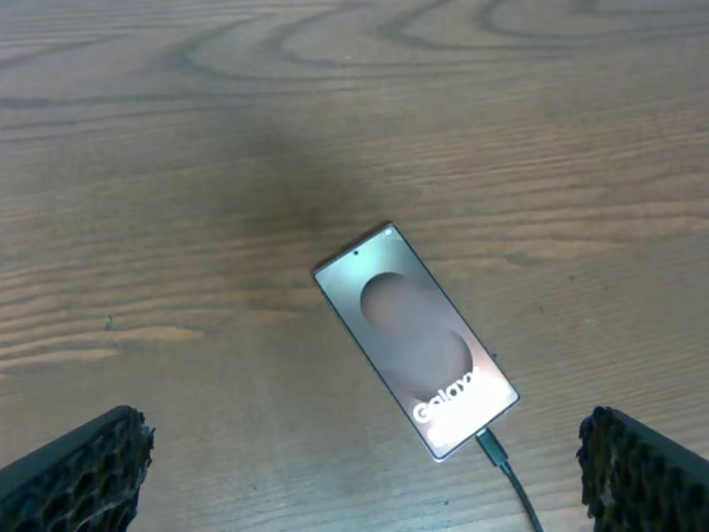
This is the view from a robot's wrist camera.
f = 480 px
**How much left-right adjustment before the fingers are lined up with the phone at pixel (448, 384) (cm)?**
6 cm to the right

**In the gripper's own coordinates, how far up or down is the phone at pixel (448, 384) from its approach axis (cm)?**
16 cm down

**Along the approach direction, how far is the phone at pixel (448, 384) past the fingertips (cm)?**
20 cm

